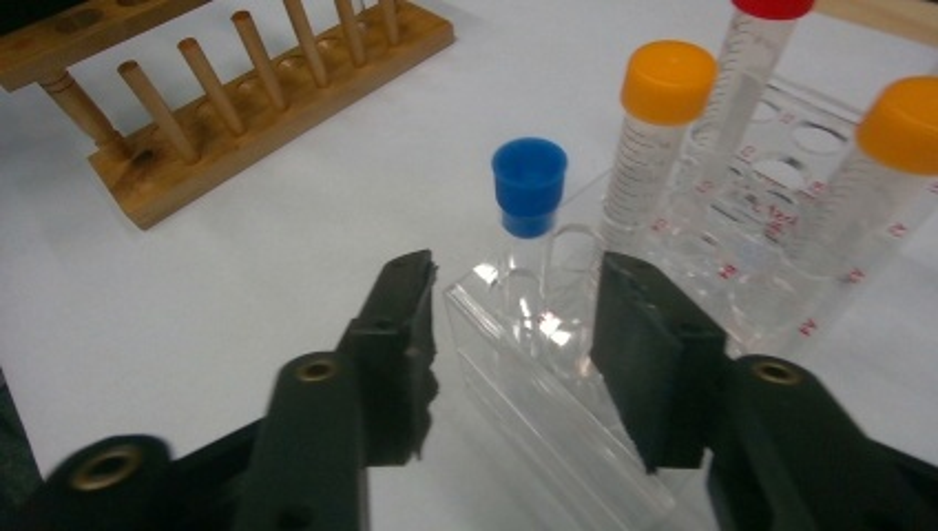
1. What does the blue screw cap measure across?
For the blue screw cap, the width is 1.4cm.
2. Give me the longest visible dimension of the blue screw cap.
The span of the blue screw cap along its longest direction is 2.3cm.
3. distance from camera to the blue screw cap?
From the look of it, the blue screw cap is 10.5cm from the camera.
